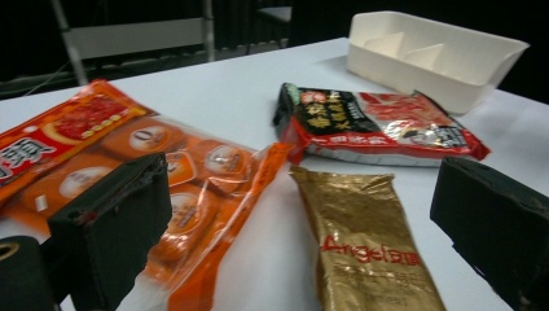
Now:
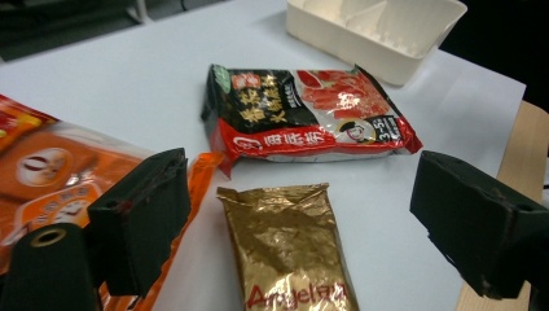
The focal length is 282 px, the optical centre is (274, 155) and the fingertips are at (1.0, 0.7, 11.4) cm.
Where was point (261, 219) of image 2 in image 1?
[330, 194]
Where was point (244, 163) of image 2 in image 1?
[310, 159]
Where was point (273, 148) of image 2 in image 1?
[340, 143]
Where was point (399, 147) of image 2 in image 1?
[464, 153]
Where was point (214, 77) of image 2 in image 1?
[286, 91]
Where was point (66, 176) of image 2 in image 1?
[165, 146]
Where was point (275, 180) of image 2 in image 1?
[341, 171]
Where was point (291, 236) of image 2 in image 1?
[361, 208]
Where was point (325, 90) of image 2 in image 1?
[387, 106]
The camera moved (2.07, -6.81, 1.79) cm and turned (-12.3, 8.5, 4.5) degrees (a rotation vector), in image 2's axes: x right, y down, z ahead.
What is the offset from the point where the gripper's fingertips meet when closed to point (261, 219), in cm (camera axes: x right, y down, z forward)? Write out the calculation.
In image 1: (330, 194)
Lens distortion: small
With the camera's turn undone = (330, 194) rotated by (12.3, -8.5, -4.5) degrees = (288, 130)
Parallax in y = 130 - 219 = -89 px
Pixels from centre = 130 - 155 = -25 px
Depth = (focal length * move down - pixels from centre * move ahead) / parallax = (282 * (-6.81) - (-25) * 1.79) / (-89) = (-1920.42 - (-44.75)) / (-89) = -1875.67 / (-89) = 21.1 cm
Right of the camera = (x - centre x) * depth / focal length = (261 - 274) * 21.1 / 282 = -1.0 cm
Down from the camera = (y - centre y) * depth / focal length = (219 - 155) * 21.1 / 282 = 4.8 cm
From the fingertips = (right, down, depth) - fingertips = (-1.0, 4.8, 21.1) - (1.0, 0.7, 11.4) = (-2.0, 4.1, 9.7) cm
If I closed now, would that point be between the fingertips? no
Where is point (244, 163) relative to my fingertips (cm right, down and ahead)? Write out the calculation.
In image 1: (310, 159)
Lens distortion: small
With the camera's turn undone = (310, 159) rotated by (12.3, -8.5, -4.5) degrees = (266, 97)
Parallax in y = 97 - 163 = -66 px
Pixels from centre = 97 - 155 = -58 px
Depth = (focal length * move down - pixels from centre * move ahead) / parallax = (282 * (-6.81) - (-58) * 1.79) / (-66) = (-1920.42 - (-103.82)) / (-66) = -1816.6 / (-66) = 27.5 cm
Right of the camera = (x - centre x) * depth / focal length = (244 - 274) * 27.5 / 282 = -2.9 cm
Down from the camera = (y - centre y) * depth / focal length = (163 - 155) * 27.5 / 282 = 0.8 cm
From the fingertips = (right, down, depth) - fingertips = (-2.9, 0.8, 27.5) - (1.0, 0.7, 11.4) = (-3.9, 0.1, 16.1) cm
If I closed now, would that point be between the fingertips? no
